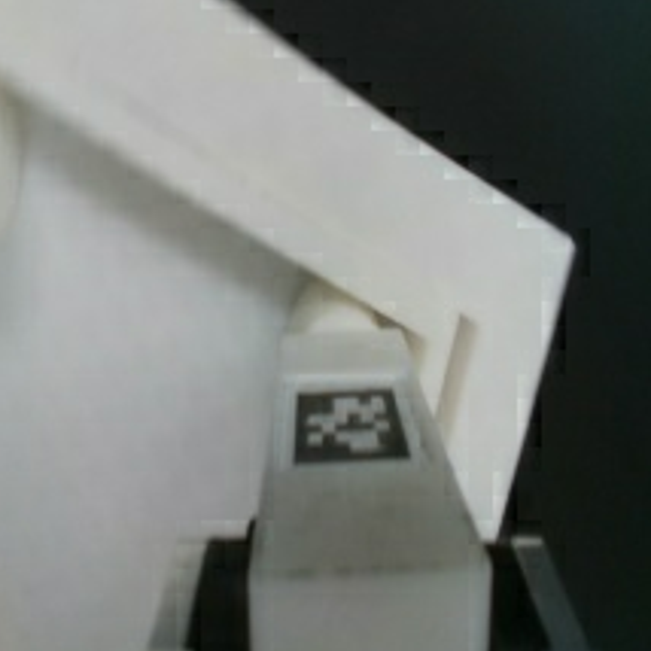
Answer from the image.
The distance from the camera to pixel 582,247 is 6.2 in.
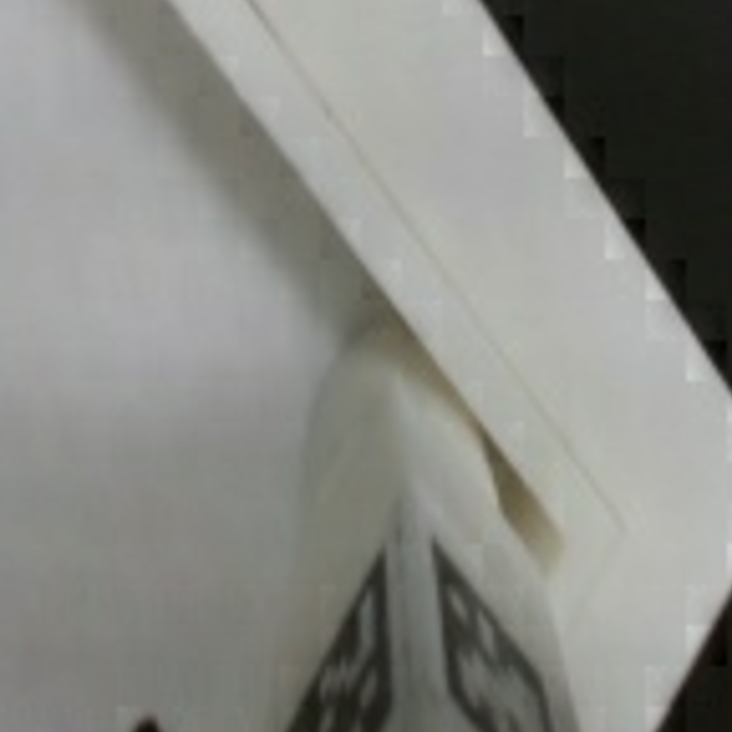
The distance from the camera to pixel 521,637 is 4.2 in.
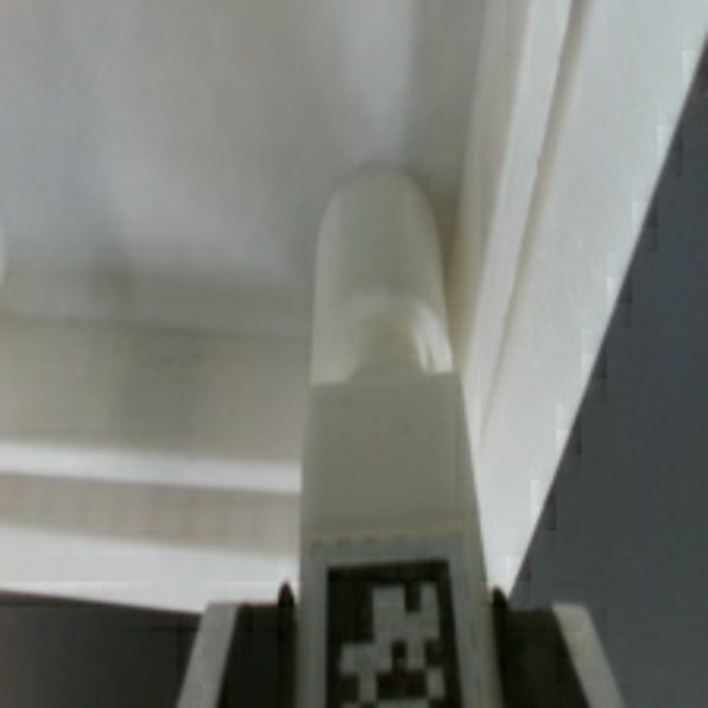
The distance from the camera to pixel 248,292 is 5.5 in.
